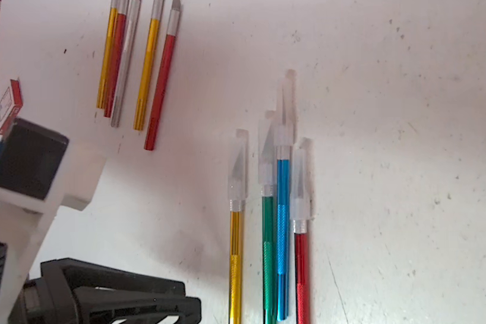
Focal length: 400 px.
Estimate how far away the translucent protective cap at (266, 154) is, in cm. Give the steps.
Real span ~ 4.9 cm
Opposite edges: (266, 112), (267, 188)
Apparent span = sqrt((267 - 266)**2 + (188 - 112)**2) = 76 px
Distance = focal length * real span / apparent span = 400 * 4.9 / 76 = 25.8 cm
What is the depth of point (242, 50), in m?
0.293
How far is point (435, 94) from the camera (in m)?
0.207
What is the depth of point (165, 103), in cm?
34.4
